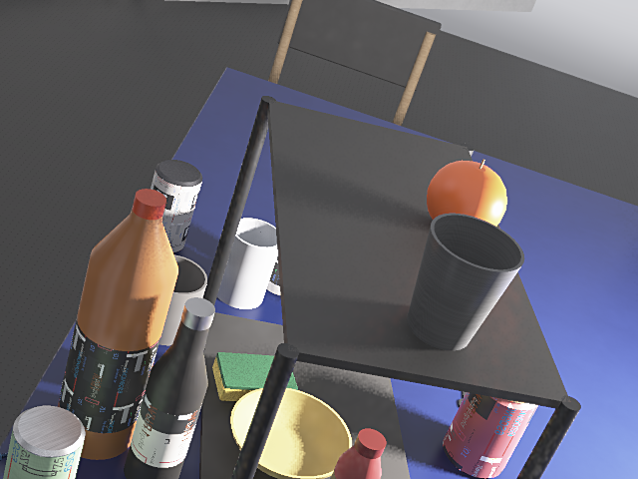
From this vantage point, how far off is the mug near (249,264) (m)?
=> 1.37 m
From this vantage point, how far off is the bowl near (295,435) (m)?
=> 1.21 m
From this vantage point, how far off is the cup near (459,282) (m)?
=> 0.84 m
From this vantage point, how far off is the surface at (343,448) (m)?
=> 1.18 m
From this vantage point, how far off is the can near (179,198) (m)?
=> 1.41 m
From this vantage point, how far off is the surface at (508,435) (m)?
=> 1.22 m
